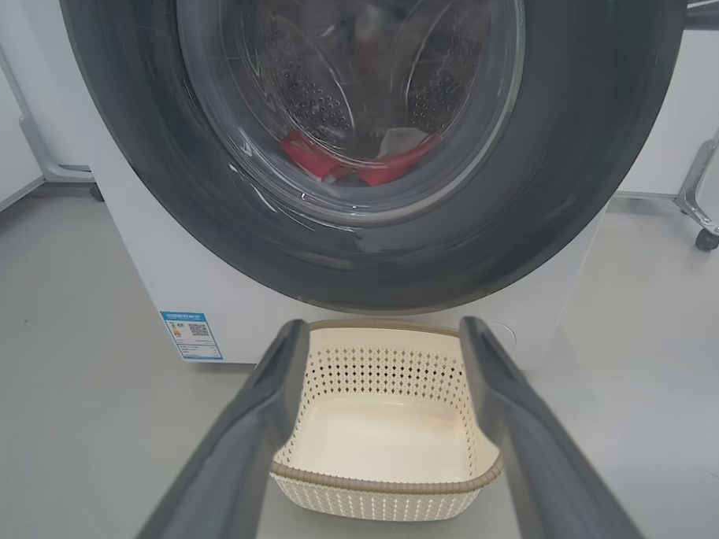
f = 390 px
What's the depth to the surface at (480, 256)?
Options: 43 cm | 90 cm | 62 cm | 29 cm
43 cm
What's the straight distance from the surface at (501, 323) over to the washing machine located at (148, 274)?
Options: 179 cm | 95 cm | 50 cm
50 cm
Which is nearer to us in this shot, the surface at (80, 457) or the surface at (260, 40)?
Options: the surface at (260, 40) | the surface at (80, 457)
the surface at (260, 40)
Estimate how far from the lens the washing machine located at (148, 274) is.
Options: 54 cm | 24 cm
54 cm
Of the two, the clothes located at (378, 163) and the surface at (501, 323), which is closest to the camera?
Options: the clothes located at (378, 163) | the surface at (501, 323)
the clothes located at (378, 163)
